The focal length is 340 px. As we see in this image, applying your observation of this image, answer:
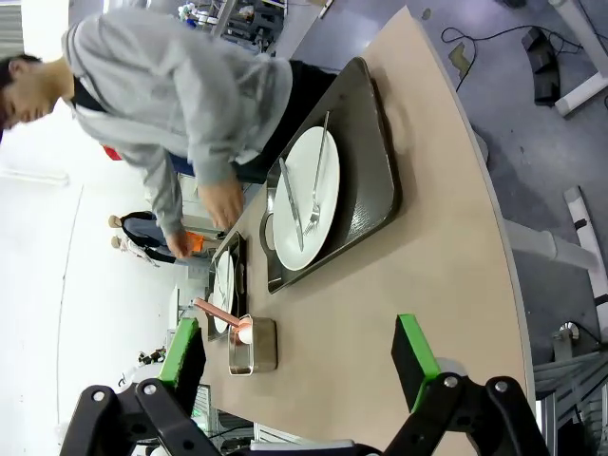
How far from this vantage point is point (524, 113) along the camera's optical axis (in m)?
1.039

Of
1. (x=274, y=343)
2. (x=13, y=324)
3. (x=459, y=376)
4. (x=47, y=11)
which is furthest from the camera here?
(x=13, y=324)

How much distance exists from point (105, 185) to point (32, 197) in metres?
1.428

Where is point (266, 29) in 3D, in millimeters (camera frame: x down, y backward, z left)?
(-2480, -3660, 467)

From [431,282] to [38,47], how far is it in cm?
507.9

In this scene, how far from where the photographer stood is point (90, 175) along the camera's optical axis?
5162 mm

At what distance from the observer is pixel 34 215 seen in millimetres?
4572

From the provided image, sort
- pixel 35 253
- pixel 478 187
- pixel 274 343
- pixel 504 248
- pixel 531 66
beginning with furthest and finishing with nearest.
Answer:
1. pixel 35 253
2. pixel 531 66
3. pixel 274 343
4. pixel 478 187
5. pixel 504 248

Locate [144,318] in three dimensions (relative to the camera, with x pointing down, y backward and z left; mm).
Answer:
(1386, -5133, 2629)

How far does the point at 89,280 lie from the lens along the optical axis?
15.876ft

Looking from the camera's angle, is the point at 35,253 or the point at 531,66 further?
the point at 35,253

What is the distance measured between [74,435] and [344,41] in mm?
2798

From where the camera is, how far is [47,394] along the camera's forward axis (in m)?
3.800

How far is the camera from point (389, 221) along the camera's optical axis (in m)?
0.418

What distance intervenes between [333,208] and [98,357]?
5557 millimetres

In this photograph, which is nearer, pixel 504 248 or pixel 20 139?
pixel 504 248

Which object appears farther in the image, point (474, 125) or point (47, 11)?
point (47, 11)

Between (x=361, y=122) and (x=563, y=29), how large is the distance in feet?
3.636

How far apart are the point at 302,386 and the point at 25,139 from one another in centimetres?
606.1

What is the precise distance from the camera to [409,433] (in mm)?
74

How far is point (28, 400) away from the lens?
140.64 inches

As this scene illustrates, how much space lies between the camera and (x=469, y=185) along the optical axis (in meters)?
0.312

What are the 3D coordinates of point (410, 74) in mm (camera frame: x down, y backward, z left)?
(-213, -410, -141)
